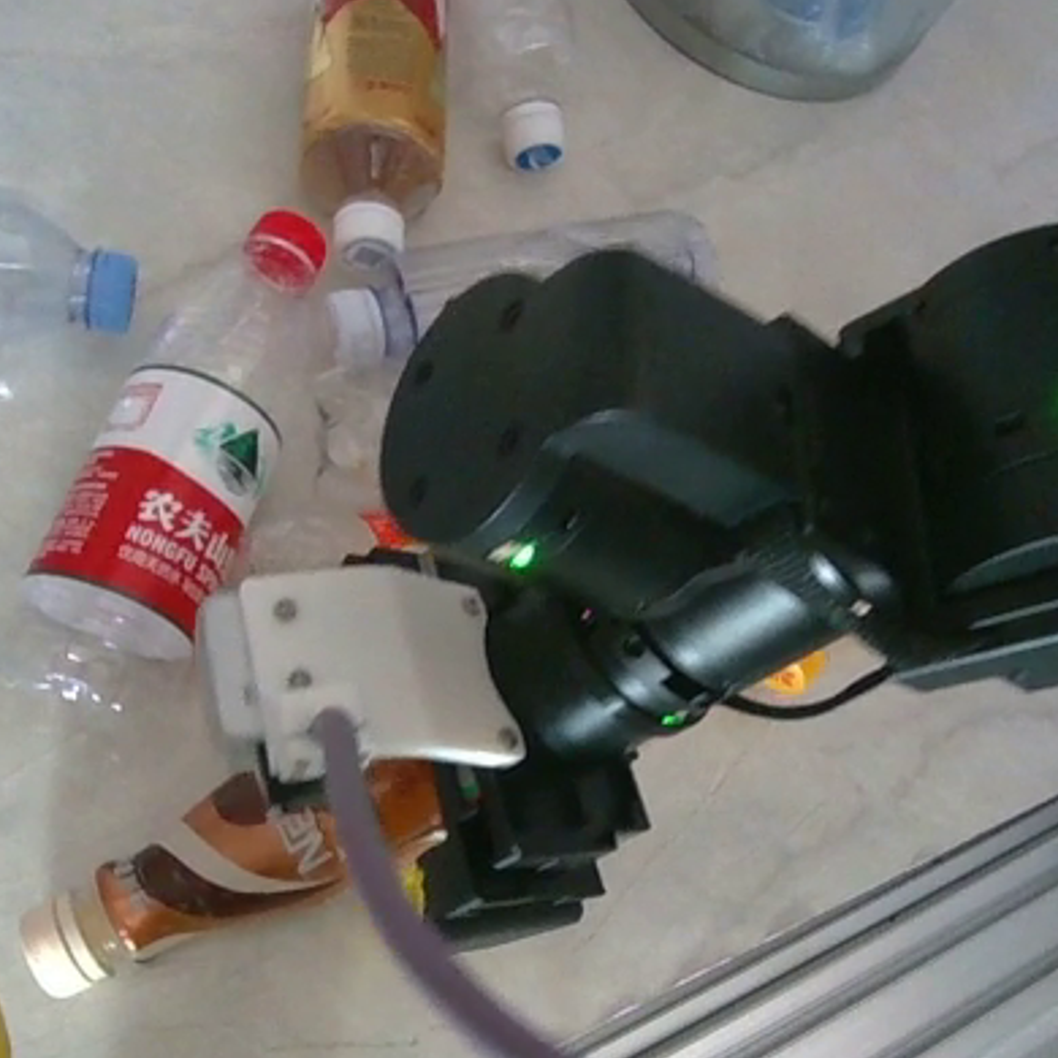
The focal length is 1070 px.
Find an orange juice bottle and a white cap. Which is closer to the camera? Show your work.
Orange juice bottle: at (375, 58), depth ≈ 46.3 cm
White cap: at (533, 131), depth ≈ 52.1 cm
Depths: 46.3 < 52.1
Closer to the camera: orange juice bottle
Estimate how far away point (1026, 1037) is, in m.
0.452
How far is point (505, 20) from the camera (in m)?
0.520
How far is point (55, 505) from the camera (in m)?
0.423
